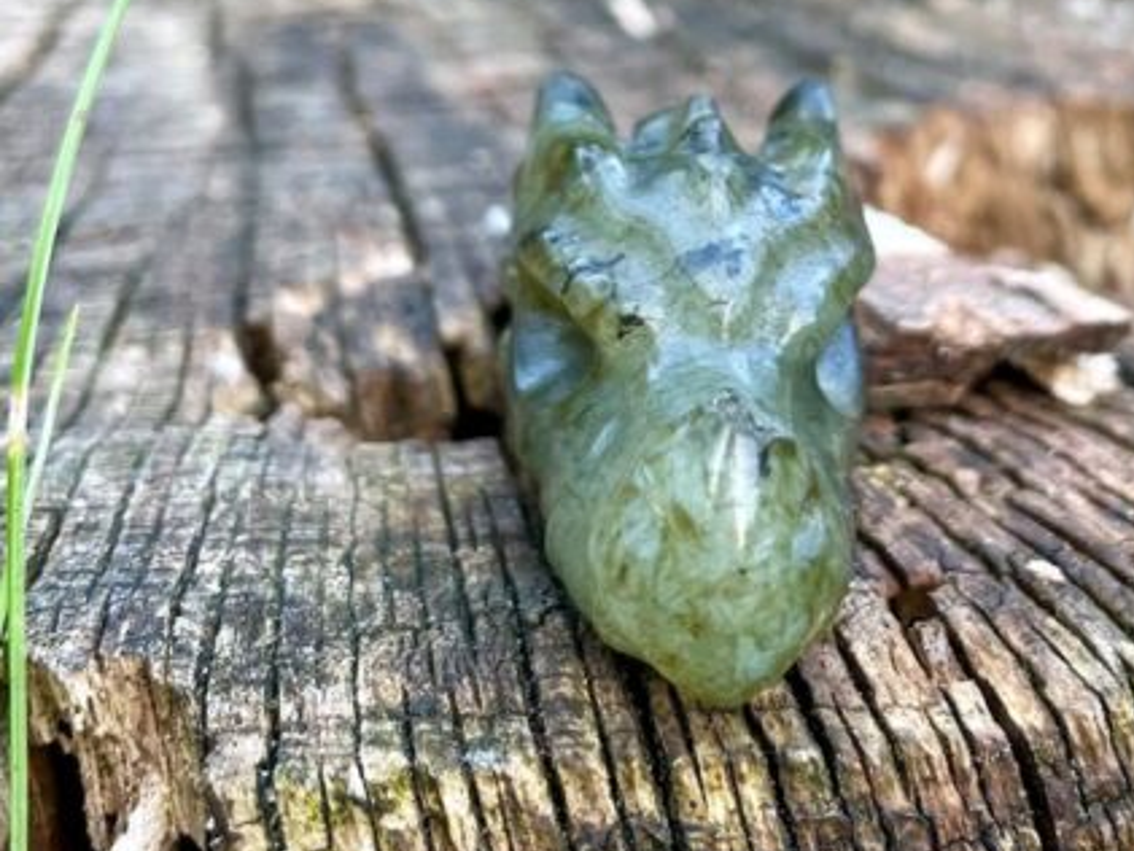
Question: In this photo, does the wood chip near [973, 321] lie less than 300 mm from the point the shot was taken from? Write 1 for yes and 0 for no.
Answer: 1

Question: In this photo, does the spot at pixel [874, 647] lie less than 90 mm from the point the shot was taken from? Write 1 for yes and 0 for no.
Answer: 0

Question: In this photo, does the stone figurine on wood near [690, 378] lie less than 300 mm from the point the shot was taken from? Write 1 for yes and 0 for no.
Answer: 1

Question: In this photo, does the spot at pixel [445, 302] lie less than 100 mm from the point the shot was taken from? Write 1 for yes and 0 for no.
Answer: 0

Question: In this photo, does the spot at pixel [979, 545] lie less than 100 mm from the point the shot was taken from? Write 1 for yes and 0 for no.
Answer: 0

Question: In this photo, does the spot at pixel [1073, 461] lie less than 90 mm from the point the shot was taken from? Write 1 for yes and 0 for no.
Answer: 0

